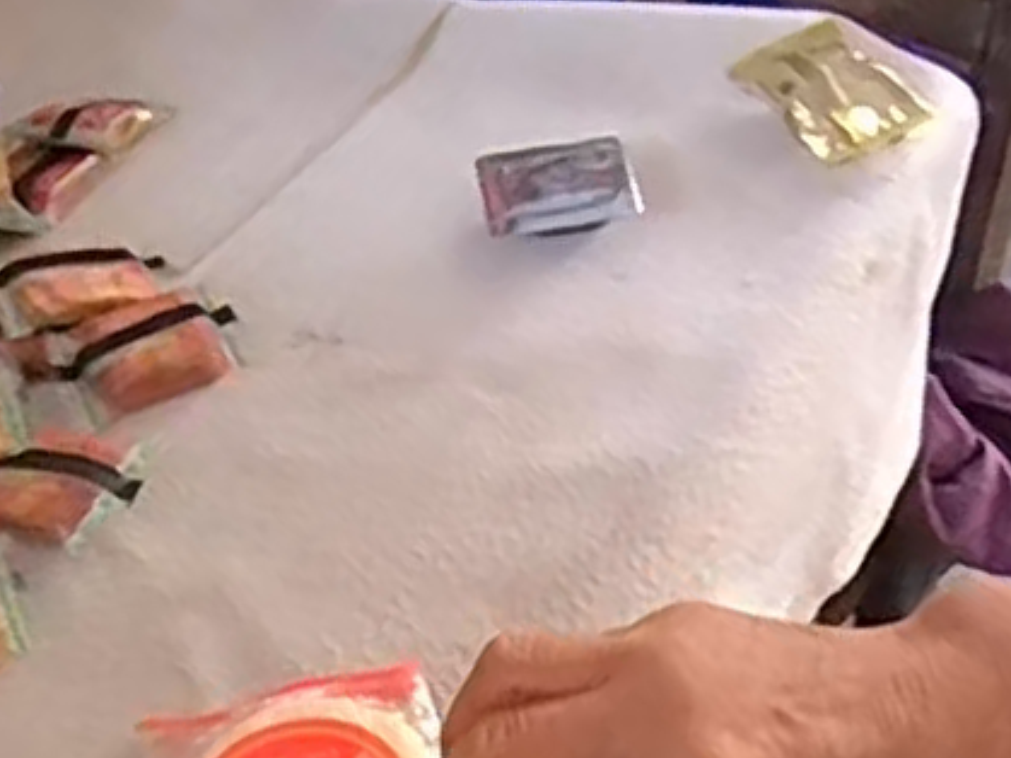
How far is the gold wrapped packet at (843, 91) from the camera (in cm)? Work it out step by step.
Edges: (777, 39), (889, 148)
True size ≈ 6.7 cm
Apparent size = sqrt((889 - 777)^2 + (148 - 39)^2) = 156 px
Focal length ≈ 1440 px
Depth = focal length * true size / apparent size = 1440 * 6.7 / 156 = 61.8 cm
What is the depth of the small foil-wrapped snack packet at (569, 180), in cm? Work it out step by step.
Edges: (481, 201), (636, 179)
True size ≈ 6.5 cm
Apparent size = sqrt((636 - 481)^2 + (201 - 179)^2) = 157 px
Depth = focal length * true size / apparent size = 1440 * 6.5 / 157 = 59.6 cm
